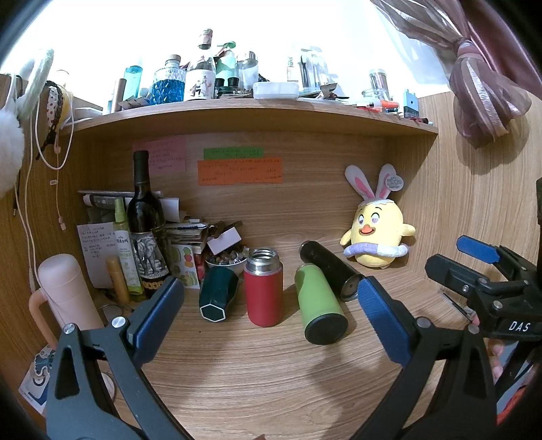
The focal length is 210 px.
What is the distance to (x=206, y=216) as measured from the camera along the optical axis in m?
0.518

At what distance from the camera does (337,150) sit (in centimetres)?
53.4

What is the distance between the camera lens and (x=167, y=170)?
0.469 m

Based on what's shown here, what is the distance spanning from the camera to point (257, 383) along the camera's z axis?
20.9cm

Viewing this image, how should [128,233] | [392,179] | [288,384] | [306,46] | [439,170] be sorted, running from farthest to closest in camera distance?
[392,179] > [306,46] > [439,170] > [128,233] > [288,384]

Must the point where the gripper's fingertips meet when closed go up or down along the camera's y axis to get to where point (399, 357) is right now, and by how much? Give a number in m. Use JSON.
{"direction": "down", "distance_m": 0.021}

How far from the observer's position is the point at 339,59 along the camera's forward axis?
1.573 feet

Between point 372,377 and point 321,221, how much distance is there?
43.7 centimetres

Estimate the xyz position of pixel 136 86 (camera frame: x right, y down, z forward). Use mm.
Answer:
(-283, -279, 301)

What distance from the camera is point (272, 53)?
45.3cm

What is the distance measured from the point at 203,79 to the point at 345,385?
1.622ft

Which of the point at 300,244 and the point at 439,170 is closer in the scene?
the point at 439,170

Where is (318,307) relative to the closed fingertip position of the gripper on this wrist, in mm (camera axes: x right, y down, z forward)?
(71, 96, 152)

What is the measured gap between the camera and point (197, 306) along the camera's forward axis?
1.220 ft

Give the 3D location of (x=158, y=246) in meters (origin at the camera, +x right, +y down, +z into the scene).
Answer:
(-0.196, 0.049, 0.324)

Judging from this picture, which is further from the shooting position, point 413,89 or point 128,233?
point 413,89

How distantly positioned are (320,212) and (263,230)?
0.170 meters

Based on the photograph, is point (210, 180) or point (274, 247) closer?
point (210, 180)

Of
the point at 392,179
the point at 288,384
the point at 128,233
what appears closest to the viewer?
the point at 288,384

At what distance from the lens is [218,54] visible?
354 millimetres

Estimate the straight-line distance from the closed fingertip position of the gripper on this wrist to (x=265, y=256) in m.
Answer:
0.186

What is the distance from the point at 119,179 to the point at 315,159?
1.745ft

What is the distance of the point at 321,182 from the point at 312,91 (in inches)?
11.46

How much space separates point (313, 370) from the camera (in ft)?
0.748

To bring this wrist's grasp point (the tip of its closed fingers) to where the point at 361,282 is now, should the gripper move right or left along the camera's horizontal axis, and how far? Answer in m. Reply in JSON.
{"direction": "right", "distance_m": 0.051}

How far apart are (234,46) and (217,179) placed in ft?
1.147

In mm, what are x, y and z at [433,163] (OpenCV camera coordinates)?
(386, -131, 367)
